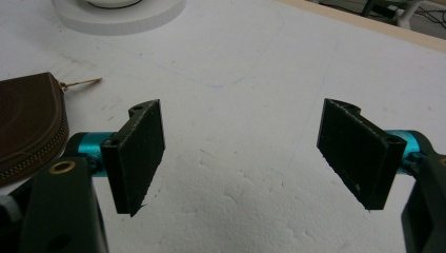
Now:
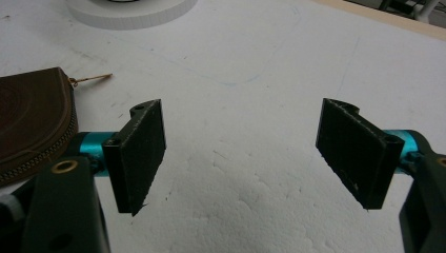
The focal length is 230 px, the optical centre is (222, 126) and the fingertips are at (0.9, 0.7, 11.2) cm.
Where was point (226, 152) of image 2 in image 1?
[213, 150]
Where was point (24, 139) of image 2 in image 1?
[16, 142]
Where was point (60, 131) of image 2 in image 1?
[51, 133]
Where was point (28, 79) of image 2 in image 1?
[19, 84]
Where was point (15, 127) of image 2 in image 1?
[6, 130]
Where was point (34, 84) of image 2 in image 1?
[24, 89]
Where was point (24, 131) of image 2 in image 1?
[15, 133]
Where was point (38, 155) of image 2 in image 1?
[30, 157]
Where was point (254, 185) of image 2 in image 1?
[239, 180]
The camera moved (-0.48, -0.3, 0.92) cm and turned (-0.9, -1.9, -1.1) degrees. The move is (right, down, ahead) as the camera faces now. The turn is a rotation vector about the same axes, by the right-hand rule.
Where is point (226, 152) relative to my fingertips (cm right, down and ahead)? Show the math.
Match in image 1: (213, 150)
Lens distortion: small
Without the rotation = (213, 150) rotated by (0.9, 1.9, 1.1) degrees = (220, 146)
Disparity in x = 220 - 226 = -6 px, too small to triangulate
Estimated depth ~ 16.7 cm
Right of the camera = (x - centre x) * depth / focal length = (226 - 222) * 16.7 / 230 = 0.3 cm
Down from the camera = (y - centre y) * depth / focal length = (152 - 126) * 16.7 / 230 = 1.9 cm
From the fingertips = (right, down, depth) - fingertips = (0.3, 1.9, 16.7) - (0.9, 0.7, 11.2) = (-0.6, 1.2, 5.5) cm
Is that point where the fingertips would close? no
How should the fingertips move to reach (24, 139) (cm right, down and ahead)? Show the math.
Match in image 1: (16, 142)
Lens distortion: small
Without the rotation = (16, 142) rotated by (0.9, 1.9, 1.1) degrees = (29, 134)
Disparity in x = 29 - 24 = 5 px, too small to triangulate
Estimated depth ~ 14.2 cm
Right of the camera ~ -12.4 cm
Down from the camera ~ 0.8 cm
From the fingertips = (right, down, depth) - fingertips = (-12.4, 0.8, 14.2) - (0.9, 0.7, 11.2) = (-13.3, 0.1, 3.0) cm
Is that point where the fingertips would close? no
